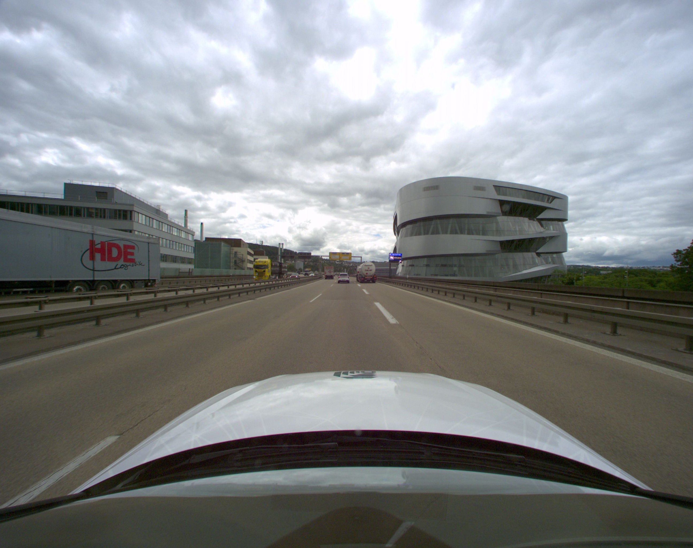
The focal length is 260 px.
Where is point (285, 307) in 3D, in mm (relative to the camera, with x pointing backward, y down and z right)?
(-11839, 1584, -3026)

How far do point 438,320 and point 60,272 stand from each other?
56.5ft

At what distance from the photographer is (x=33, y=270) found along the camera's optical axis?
37.4ft

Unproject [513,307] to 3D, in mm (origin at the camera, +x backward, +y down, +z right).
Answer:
(-10281, 1375, 6413)

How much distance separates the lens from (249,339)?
6046 millimetres

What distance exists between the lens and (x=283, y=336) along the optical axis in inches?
248

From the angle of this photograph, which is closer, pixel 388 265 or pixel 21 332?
pixel 21 332

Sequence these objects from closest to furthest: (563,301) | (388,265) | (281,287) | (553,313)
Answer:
(563,301) < (553,313) < (281,287) < (388,265)

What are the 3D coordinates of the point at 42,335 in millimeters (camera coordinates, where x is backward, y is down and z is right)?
(-5937, 1432, -7077)

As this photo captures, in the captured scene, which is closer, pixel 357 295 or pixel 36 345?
pixel 36 345

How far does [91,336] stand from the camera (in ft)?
20.5

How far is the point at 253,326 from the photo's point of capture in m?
7.69

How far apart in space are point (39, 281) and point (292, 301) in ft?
37.2

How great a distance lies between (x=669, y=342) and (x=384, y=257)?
122ft

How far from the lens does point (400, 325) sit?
24.8 ft

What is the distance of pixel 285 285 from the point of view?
30.5m

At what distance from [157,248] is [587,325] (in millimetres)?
23622

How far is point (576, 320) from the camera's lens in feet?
24.7

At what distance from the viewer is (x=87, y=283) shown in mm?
13895

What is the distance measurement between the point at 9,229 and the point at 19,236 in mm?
379

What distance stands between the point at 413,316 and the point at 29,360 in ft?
29.6

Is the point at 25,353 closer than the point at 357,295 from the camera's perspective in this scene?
Yes

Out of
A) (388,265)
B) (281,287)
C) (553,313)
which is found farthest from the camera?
(388,265)
